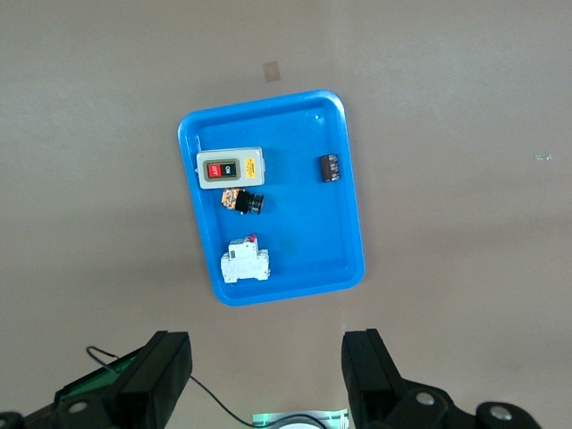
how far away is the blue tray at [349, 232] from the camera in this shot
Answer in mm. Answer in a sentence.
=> The range from the camera to the blue tray at [349, 232] is 587 millimeters.
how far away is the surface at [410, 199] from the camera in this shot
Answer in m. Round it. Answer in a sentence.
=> The surface at [410, 199] sits 0.59 meters from the camera.
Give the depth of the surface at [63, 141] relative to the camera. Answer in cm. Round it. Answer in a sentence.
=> The camera is separated from the surface at [63, 141] by 57 centimeters.
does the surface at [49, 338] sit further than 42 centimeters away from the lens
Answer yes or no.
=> Yes
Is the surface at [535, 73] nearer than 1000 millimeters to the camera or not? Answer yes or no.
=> Yes
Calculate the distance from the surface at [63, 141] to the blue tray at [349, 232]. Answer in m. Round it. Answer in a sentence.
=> The surface at [63, 141] and the blue tray at [349, 232] are 0.50 meters apart.
